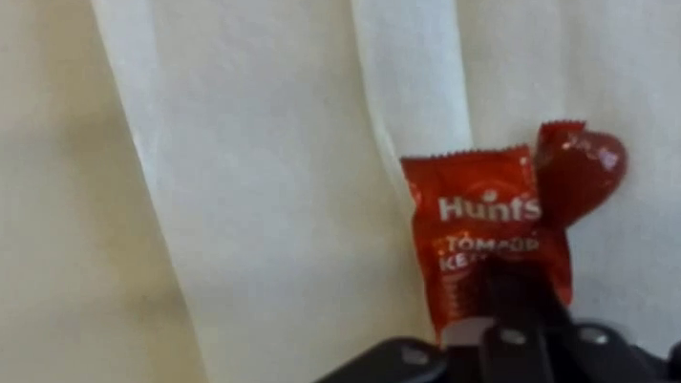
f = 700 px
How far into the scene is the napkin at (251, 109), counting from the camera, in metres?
The depth is 0.159 metres.
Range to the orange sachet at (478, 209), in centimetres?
Roughly 15.5 centimetres from the viewpoint.
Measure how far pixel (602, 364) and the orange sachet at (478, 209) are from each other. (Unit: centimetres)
4.9 centimetres
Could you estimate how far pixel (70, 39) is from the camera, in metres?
The camera is 0.155 metres from pixel (70, 39).
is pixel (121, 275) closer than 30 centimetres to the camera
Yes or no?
yes
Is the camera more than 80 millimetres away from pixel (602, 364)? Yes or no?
yes
